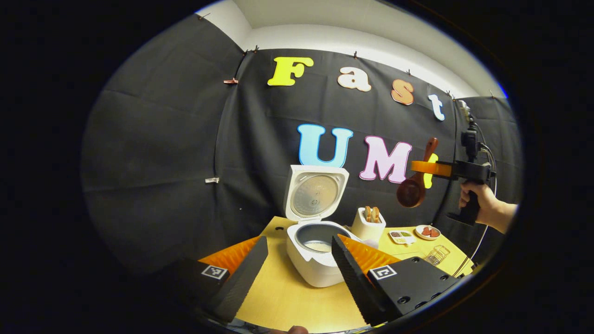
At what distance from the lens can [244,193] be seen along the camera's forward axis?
0.902 meters

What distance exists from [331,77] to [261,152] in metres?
0.717

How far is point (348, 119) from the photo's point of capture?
2.661ft

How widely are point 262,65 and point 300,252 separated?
3.989ft

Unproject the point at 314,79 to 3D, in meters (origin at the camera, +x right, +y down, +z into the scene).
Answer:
(0.113, -0.657, 0.787)

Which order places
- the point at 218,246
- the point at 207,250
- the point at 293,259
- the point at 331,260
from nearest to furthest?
1. the point at 331,260
2. the point at 293,259
3. the point at 207,250
4. the point at 218,246

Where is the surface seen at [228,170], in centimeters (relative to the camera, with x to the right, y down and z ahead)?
(-43.5, 1.1, 86.9)

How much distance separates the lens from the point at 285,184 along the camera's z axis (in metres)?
0.884

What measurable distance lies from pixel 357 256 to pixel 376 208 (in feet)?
2.131

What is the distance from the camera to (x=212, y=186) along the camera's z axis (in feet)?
2.651

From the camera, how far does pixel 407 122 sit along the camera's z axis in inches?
29.59

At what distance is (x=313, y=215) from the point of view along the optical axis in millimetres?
587

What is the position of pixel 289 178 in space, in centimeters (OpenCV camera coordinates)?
(-2.4, 3.6, 48.2)

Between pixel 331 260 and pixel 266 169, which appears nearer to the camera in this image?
pixel 331 260

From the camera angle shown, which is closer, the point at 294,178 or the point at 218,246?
the point at 294,178

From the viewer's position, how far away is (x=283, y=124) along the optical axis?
0.848 metres

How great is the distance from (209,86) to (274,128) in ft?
1.690

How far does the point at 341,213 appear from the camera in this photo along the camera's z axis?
883 millimetres

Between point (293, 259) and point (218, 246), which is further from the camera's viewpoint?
point (218, 246)

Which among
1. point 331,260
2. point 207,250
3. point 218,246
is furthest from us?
point 218,246

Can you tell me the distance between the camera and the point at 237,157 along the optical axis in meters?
0.872

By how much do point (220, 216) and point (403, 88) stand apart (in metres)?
1.666

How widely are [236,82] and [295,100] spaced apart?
0.449m
